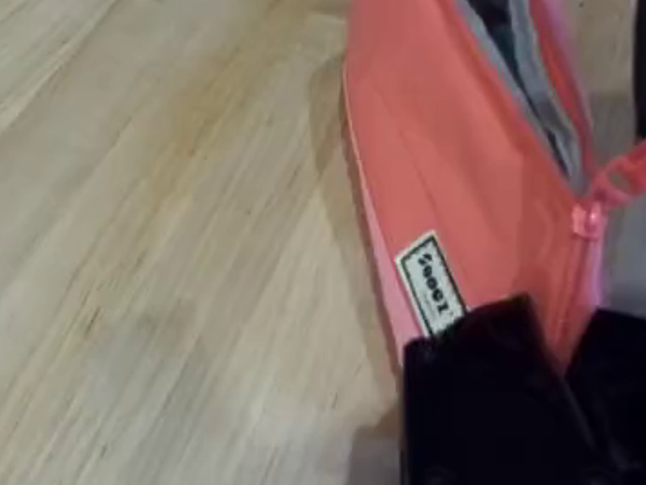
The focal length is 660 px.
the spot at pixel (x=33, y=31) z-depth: 34 centimeters.
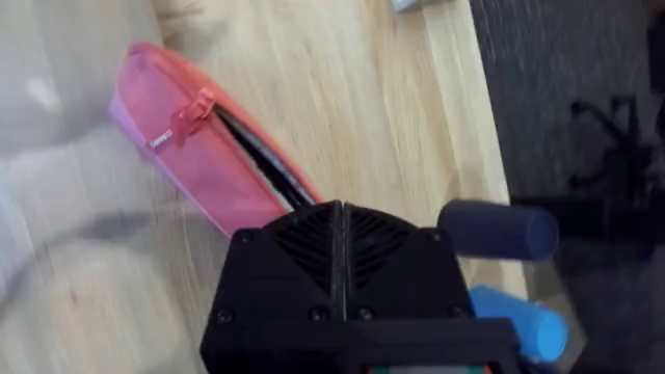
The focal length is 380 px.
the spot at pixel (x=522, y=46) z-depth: 190 centimeters.
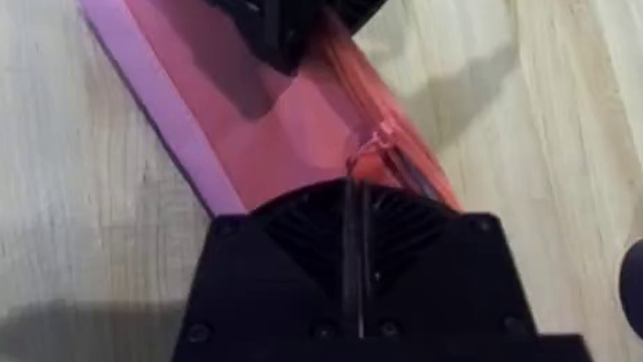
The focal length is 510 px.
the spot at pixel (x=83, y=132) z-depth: 25 centimeters.
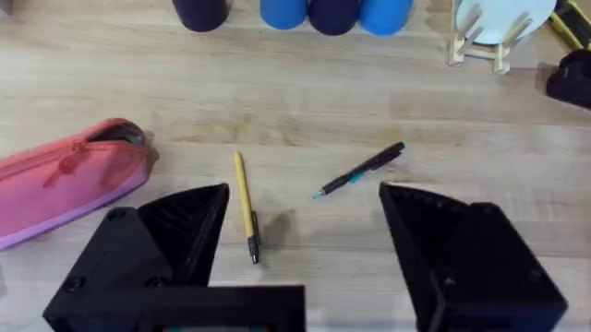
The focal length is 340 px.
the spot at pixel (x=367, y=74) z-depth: 49 centimeters.
